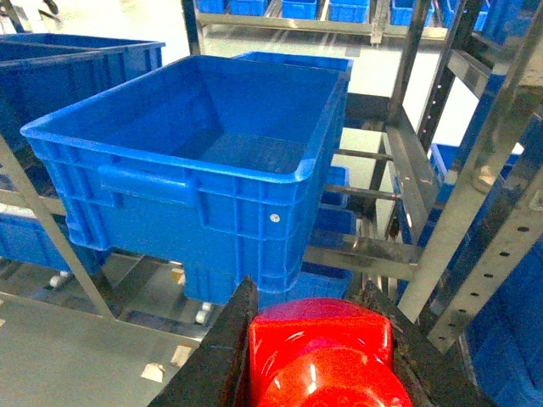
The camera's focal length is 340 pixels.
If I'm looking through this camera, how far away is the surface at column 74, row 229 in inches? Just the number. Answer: 17.2
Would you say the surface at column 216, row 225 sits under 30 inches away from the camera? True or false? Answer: true
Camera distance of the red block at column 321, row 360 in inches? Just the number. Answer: 2.5
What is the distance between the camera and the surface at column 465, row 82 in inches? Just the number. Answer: 30.2
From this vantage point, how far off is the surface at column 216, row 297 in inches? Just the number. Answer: 35.4
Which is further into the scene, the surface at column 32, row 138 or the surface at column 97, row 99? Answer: surface at column 97, row 99
